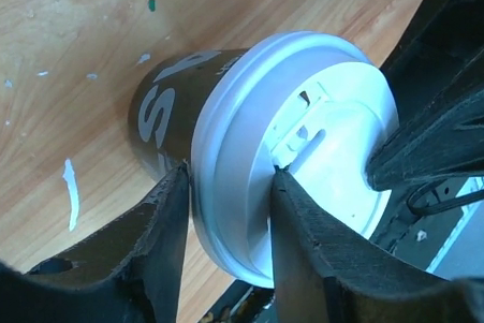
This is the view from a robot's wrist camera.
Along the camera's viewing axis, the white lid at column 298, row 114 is 13.8 centimeters out.
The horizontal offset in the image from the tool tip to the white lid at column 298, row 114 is 2.1 centimeters to the right.
